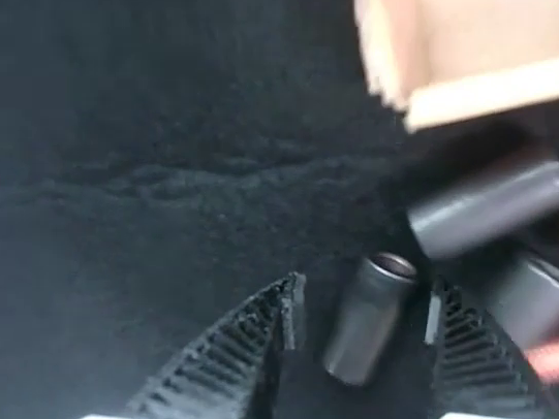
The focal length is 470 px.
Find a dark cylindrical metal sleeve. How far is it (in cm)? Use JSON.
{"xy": [378, 291], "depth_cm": 14.1}
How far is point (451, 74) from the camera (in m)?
0.129
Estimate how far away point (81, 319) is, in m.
0.210
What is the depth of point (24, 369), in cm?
23.6
